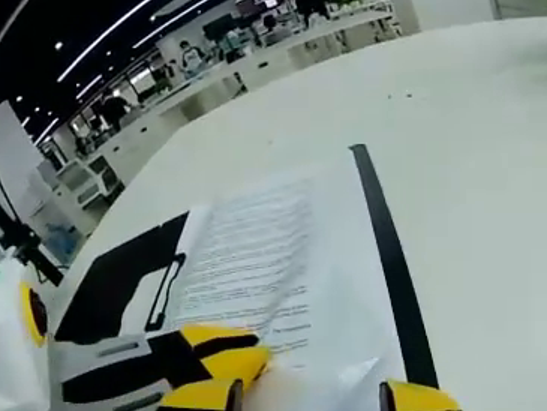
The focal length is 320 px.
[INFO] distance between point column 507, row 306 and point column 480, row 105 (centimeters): 28.5
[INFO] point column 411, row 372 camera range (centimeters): 13.4
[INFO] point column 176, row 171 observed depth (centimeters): 65.2
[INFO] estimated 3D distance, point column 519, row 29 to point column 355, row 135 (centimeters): 70.2
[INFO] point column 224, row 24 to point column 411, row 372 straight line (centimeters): 597.5
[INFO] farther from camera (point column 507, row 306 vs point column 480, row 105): point column 480, row 105
